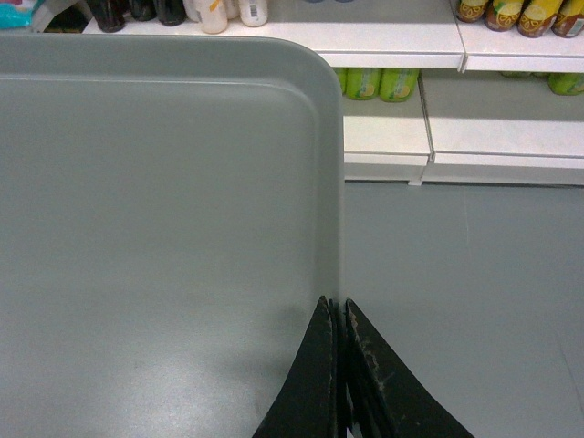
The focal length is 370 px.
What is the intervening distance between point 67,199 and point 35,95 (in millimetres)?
64

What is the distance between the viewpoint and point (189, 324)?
0.10m

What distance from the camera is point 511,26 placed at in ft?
2.75

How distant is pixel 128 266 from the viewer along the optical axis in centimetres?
11.6

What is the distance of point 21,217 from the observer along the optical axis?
0.13m

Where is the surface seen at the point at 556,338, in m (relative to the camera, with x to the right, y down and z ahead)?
(0.630, 0.275, 0.882)

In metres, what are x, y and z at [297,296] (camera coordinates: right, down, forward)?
(0.000, 0.021, 0.112)

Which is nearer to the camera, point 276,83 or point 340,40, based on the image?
point 276,83

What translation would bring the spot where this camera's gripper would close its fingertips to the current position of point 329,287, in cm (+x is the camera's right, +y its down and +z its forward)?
(-0.1, -0.7, -0.4)

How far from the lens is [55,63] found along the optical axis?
0.16m

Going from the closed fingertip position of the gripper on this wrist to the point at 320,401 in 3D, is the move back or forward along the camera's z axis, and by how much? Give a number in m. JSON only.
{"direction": "back", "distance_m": 0.038}

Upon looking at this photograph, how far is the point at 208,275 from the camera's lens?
11.3 cm

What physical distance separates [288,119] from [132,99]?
0.07 meters

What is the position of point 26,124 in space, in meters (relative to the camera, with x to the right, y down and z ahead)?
(-0.114, -0.043, 0.151)

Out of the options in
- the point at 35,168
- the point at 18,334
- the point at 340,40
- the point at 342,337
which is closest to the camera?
the point at 342,337

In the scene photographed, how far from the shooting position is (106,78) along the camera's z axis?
160mm

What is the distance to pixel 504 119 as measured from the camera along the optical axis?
1045 mm

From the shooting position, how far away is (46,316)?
107 mm

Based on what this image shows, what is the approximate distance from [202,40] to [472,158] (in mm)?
988

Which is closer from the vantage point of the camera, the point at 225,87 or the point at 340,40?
the point at 225,87

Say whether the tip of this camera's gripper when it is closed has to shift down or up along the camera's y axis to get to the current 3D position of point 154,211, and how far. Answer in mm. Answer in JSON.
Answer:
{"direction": "up", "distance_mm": 28}

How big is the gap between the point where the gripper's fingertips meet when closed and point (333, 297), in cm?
1.3

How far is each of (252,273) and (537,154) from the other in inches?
43.62

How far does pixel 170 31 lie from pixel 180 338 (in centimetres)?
92.8

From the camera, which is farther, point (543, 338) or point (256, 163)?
point (543, 338)

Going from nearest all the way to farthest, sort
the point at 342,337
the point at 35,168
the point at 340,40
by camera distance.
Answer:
the point at 342,337, the point at 35,168, the point at 340,40

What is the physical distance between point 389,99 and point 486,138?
299 millimetres
